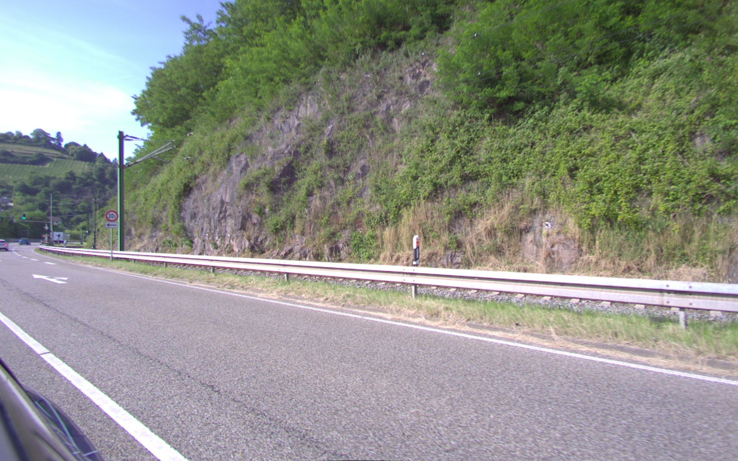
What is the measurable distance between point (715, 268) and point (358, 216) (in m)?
13.8

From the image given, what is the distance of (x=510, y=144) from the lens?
15301 mm

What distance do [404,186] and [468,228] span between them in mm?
3697

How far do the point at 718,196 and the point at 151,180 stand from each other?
47.0 metres

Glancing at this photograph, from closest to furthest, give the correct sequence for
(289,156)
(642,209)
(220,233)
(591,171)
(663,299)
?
(663,299), (642,209), (591,171), (289,156), (220,233)

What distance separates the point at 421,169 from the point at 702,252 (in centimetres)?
1002

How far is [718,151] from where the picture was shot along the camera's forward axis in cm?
1110

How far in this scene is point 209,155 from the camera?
103 feet

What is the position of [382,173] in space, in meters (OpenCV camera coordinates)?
(0.95, -2.75, 19.24)

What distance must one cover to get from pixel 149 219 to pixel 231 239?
15.2m

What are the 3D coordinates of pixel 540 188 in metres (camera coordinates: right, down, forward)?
(6.36, -1.42, 13.79)

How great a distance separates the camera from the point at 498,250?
1490 centimetres

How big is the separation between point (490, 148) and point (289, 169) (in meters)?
12.6

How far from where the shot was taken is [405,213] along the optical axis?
1714 cm

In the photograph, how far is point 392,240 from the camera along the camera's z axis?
57.8 ft

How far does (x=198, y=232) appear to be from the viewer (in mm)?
29768

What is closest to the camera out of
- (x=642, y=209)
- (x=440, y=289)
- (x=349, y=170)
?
(x=440, y=289)

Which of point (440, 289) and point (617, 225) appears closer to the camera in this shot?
point (440, 289)

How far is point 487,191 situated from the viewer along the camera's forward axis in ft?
51.4

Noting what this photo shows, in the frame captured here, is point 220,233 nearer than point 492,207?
No

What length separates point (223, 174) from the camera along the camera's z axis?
2956 cm

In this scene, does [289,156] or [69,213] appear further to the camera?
[69,213]

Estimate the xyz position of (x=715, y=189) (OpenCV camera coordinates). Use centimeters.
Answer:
(989, -107, 1076)
